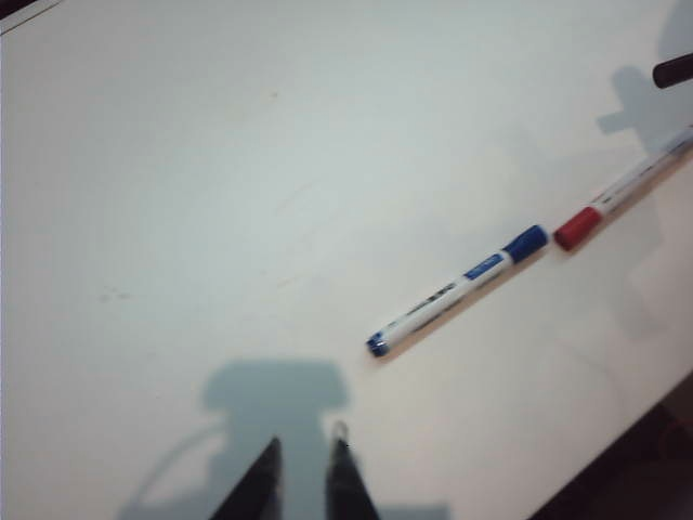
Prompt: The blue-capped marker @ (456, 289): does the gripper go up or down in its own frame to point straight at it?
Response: down

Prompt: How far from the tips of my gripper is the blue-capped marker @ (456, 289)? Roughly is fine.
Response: 25 cm

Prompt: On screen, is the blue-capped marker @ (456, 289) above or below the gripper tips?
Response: above

